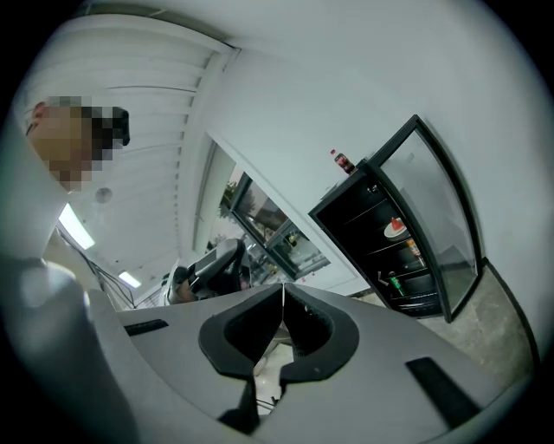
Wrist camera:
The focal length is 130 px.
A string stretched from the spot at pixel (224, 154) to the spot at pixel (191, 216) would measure 160 cm.
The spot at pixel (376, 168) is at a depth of 34 cm.
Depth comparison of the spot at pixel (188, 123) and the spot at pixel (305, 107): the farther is the spot at pixel (188, 123).
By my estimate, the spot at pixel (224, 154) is 157 cm from the camera.
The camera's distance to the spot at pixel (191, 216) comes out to 240 cm.
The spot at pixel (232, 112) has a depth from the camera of 104 cm.
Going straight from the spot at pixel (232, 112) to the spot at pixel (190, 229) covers 267 cm.
